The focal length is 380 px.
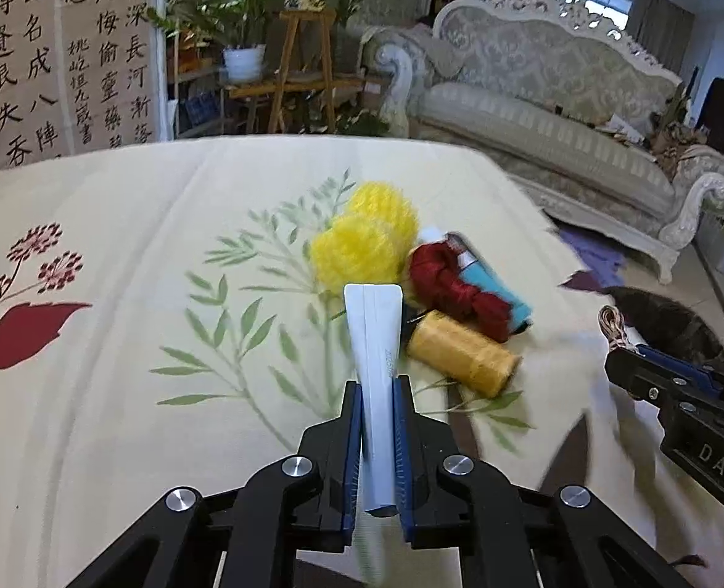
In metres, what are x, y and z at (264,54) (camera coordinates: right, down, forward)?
(-0.353, -0.847, 1.114)

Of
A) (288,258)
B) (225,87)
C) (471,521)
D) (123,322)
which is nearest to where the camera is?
(471,521)

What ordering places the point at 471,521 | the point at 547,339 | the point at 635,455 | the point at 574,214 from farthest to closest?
the point at 574,214
the point at 547,339
the point at 635,455
the point at 471,521

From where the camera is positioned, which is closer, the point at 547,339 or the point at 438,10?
the point at 547,339

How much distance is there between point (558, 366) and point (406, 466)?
0.151 metres

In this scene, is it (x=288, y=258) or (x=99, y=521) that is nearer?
(x=99, y=521)

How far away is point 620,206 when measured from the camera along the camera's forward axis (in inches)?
54.19

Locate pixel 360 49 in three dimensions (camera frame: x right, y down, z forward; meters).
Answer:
(-0.015, -1.002, 1.318)

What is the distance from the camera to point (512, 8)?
66.11 inches

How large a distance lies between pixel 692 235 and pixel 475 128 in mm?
1146

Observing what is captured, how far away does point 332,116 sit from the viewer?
1393 mm

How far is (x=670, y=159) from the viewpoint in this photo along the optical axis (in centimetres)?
125.8

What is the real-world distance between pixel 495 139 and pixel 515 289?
148.5 cm

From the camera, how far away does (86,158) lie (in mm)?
337

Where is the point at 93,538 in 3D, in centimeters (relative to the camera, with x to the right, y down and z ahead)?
(-10.7, 9.5, 9.6)

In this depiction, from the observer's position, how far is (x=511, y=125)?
1413 mm

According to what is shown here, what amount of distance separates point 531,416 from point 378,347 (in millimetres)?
91

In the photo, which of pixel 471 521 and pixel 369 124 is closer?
pixel 471 521

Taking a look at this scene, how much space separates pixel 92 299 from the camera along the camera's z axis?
0.187 meters

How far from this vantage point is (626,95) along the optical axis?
151.8 centimetres

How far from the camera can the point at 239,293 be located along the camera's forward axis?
0.682 feet

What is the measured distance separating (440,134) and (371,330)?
1686 mm

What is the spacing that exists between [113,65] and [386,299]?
111.0 centimetres
